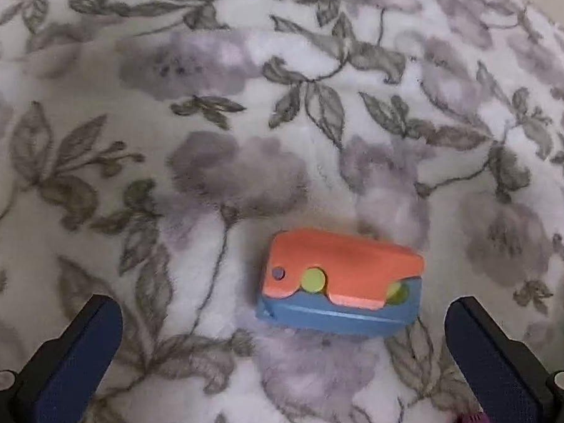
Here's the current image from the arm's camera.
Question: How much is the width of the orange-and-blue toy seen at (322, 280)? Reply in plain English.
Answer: For the orange-and-blue toy seen at (322, 280), the width is 4.1 cm.

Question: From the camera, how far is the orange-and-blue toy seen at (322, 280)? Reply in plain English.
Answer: The distance from the camera to the orange-and-blue toy seen at (322, 280) is 14.9 cm.

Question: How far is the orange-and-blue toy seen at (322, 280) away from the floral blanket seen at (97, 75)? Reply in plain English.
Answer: The floral blanket seen at (97, 75) lies at a distance from the orange-and-blue toy seen at (322, 280) of about 15.6 cm.

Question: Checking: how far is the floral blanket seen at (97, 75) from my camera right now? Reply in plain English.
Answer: The camera is separated from the floral blanket seen at (97, 75) by 18.5 cm.

